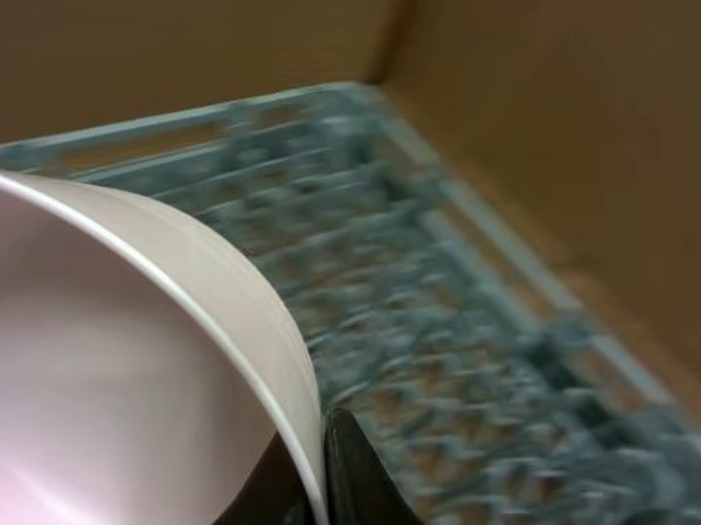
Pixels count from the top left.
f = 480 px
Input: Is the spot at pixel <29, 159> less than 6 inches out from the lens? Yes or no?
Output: no
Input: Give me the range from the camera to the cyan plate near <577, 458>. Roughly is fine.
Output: not in this picture
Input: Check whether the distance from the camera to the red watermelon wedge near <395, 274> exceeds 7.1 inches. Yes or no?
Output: not in the image
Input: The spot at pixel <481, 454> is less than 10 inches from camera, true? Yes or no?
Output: no
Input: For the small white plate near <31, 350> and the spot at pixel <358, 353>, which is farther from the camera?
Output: the spot at pixel <358, 353>
